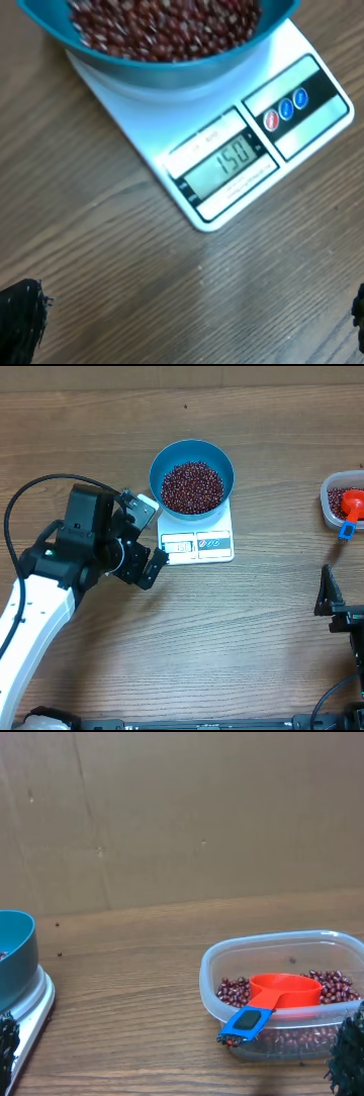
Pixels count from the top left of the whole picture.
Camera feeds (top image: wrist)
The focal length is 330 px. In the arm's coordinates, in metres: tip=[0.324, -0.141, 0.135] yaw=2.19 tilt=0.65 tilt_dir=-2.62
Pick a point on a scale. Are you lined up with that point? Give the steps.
Scale: at (305, 121)
Going straight down, the gripper lands at: (189, 267)
Gap right in the image ≈ 0.083 m
Gap up in the image ≈ 0.106 m
Image right, in the arm's axes = (cos(yaw), sin(yaw)) = (cos(2.19), sin(2.19)) = (-0.580, 0.814)
Image up, in the arm's axes = (-sin(yaw), cos(yaw)) = (-0.814, -0.580)
Move = gap right × image right + gap up × image up = 0.083 × (-0.580, 0.814) + 0.106 × (-0.814, -0.580) = (-0.134, 0.006) m
Goal = tip + move = (0.324, -0.141) + (-0.134, 0.006) = (0.190, -0.135) m
Distance to move = √((-0.134)² + 0.006²) = 0.134 m
Lined up (within 0.02 m)? 0.134 ≥ 0.02, so no
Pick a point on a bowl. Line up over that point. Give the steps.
Bowl: at (174, 66)
Going straight down, the gripper lands at: (189, 267)
Gap right in the image ≈ -0.011 m
Gap up in the image ≈ 0.094 m
Image right, in the arm's axes = (cos(yaw), sin(yaw)) = (cos(2.19), sin(2.19)) = (-0.580, 0.814)
Image up, in the arm's axes = (-sin(yaw), cos(yaw)) = (-0.814, -0.580)
Move = gap right × image right + gap up × image up = -0.011 × (-0.580, 0.814) + 0.094 × (-0.814, -0.580) = (-0.070, -0.063) m
Goal = tip + move = (0.324, -0.141) + (-0.070, -0.063) = (0.254, -0.204) m
Distance to move = √((-0.070)² + (-0.063)²) = 0.094 m
Lined up to begin with (within 0.02 m)? 0.094 ≥ 0.02, so no
